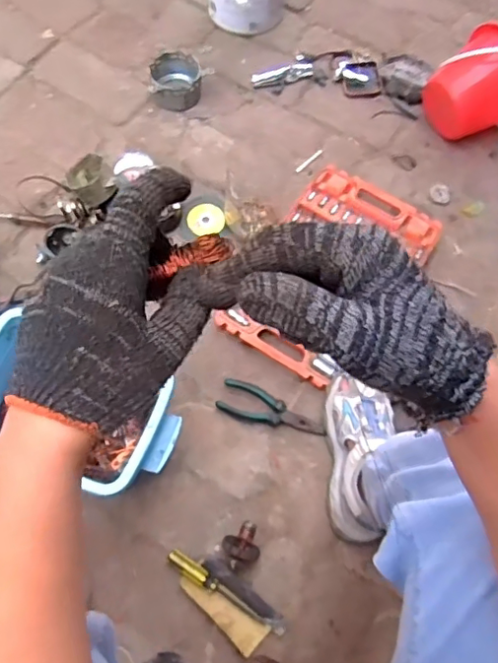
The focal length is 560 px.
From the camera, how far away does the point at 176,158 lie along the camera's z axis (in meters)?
1.065

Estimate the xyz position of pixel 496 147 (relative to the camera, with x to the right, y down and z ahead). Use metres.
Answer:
(0.476, -0.353, 1.146)

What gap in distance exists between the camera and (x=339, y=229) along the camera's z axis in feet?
0.904

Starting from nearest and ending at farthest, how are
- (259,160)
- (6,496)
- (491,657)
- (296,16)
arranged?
(6,496) < (491,657) < (259,160) < (296,16)

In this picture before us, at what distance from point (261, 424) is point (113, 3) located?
98.2 cm

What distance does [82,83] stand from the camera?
3.738 ft

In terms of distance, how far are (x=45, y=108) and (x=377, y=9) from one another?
0.752 meters

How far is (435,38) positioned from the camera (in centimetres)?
125.4

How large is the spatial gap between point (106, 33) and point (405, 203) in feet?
2.404

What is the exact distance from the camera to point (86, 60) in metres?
1.163

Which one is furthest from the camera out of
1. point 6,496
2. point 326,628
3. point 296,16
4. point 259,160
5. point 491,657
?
point 296,16

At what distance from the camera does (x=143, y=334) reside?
10.90 inches

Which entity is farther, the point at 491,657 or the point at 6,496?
the point at 491,657

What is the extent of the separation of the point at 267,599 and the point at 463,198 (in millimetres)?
797

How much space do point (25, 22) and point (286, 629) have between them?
4.182 feet

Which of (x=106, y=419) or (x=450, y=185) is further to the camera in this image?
(x=450, y=185)

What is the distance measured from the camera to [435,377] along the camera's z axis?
271mm

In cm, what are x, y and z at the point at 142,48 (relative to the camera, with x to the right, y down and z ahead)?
(-23.0, -59.9, 121.8)

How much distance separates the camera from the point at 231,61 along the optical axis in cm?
118.5

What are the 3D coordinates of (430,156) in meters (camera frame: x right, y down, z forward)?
(0.345, -0.333, 1.123)

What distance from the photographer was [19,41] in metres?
1.172

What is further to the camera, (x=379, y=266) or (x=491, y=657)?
(x=491, y=657)

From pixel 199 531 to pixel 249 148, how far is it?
0.694 meters
